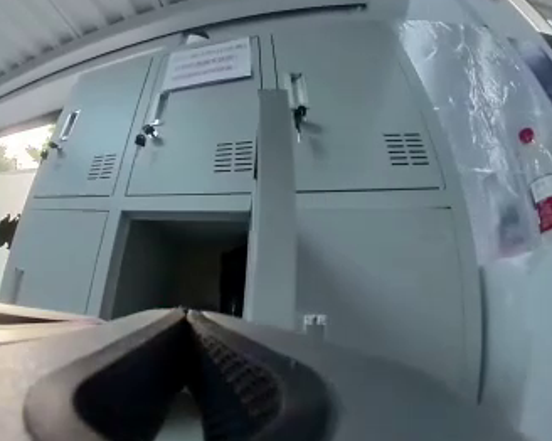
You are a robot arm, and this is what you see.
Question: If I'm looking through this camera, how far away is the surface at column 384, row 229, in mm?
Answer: 376 mm.

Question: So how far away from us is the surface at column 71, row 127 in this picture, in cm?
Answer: 48.4 cm.

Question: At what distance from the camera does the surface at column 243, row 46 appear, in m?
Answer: 0.517 m.

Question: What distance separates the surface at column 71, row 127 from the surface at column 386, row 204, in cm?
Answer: 72.2 cm.

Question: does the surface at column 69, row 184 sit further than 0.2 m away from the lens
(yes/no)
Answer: Yes.

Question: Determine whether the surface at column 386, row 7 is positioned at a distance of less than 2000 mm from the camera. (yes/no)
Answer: Yes.

